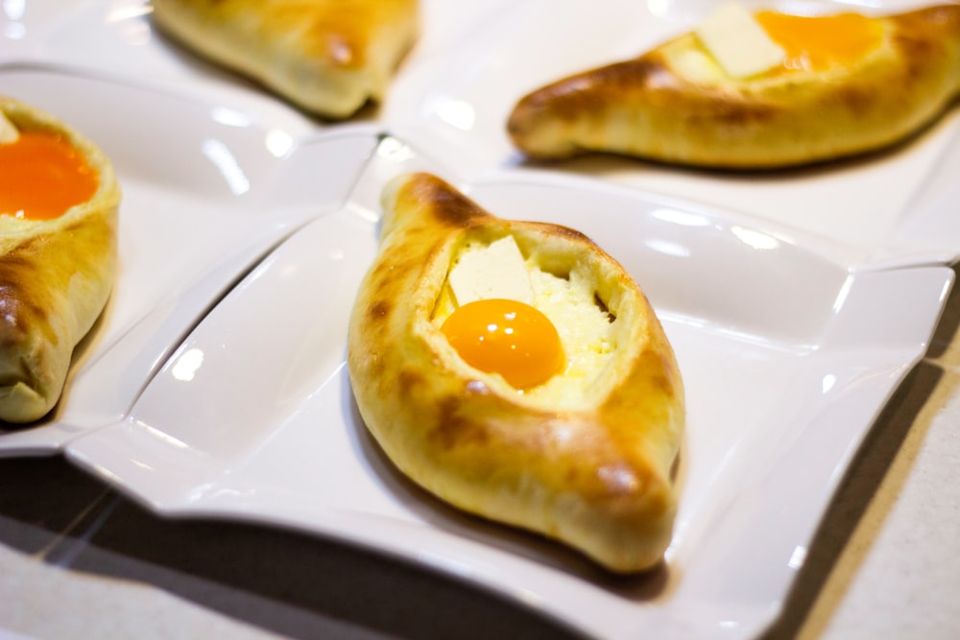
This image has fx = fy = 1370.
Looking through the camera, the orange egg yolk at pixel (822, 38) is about 53 cm away.
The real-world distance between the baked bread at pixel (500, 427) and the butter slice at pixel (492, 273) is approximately 6 cm.
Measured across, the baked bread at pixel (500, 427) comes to 8 cm.
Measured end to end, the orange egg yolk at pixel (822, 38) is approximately 4 cm.
